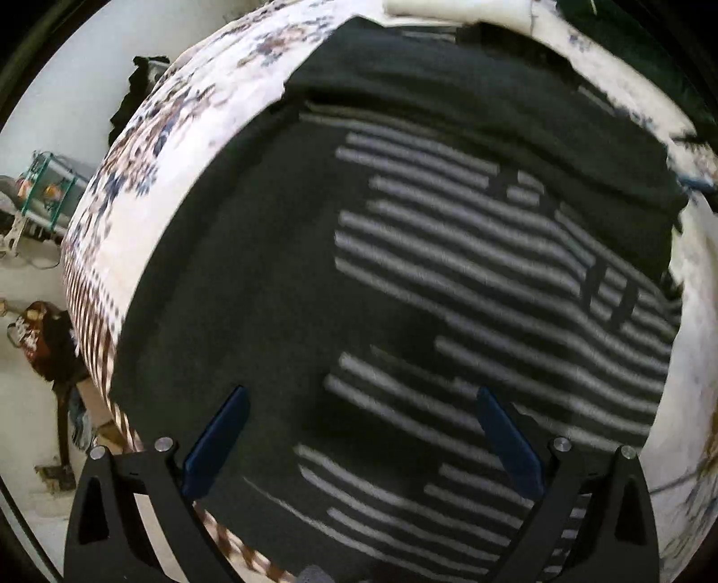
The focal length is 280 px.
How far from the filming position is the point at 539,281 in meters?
0.14

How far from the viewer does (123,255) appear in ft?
0.80

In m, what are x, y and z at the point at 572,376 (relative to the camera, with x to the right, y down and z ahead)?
(0.128, 0.045, 0.120)

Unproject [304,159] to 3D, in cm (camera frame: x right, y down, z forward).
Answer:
(-4.2, -11.2, 19.4)

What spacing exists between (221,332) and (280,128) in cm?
18.6

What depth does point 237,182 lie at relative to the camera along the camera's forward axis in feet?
0.66

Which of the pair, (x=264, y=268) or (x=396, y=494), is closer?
(x=396, y=494)

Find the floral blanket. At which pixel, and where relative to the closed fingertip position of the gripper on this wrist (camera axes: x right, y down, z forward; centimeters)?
(188,148), offset (-20.1, -21.8, 11.5)

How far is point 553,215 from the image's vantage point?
5.75 inches

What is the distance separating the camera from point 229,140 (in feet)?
0.69

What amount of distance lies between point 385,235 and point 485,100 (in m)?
0.17

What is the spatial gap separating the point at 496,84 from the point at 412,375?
0.28m

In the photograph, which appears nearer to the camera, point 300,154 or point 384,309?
point 384,309

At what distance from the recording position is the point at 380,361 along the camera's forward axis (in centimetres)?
15.0

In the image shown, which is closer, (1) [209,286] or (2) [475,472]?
(2) [475,472]

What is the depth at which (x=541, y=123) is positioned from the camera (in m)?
0.16

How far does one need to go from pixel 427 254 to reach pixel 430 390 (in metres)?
0.08

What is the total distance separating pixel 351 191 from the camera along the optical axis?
178 millimetres
